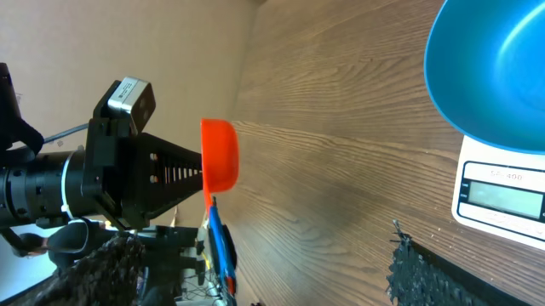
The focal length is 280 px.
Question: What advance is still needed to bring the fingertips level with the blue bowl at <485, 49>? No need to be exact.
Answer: About 7 in

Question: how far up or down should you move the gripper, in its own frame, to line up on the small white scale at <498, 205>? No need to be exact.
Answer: 3 in down

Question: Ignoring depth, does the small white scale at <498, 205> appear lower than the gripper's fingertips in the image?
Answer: No

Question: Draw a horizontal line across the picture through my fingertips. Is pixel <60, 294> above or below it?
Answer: Below

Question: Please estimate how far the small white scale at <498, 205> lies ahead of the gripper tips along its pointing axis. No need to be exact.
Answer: About 5 in

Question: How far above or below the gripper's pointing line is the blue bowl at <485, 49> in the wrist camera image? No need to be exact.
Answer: 2 in up

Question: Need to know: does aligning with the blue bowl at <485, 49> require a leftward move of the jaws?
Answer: No

